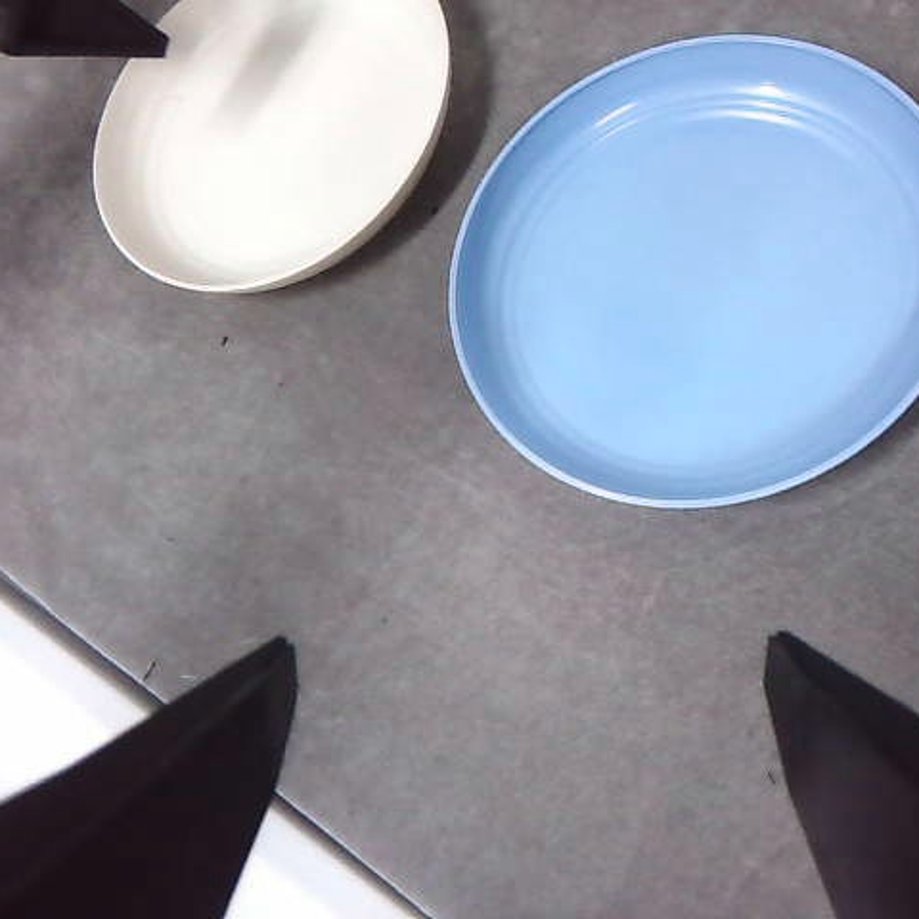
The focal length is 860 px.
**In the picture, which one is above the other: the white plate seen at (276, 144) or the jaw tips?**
the white plate seen at (276, 144)

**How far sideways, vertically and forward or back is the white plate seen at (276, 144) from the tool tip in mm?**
left by 128 millimetres, then up by 61 millimetres, then forward by 362 millimetres

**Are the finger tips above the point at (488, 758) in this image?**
yes

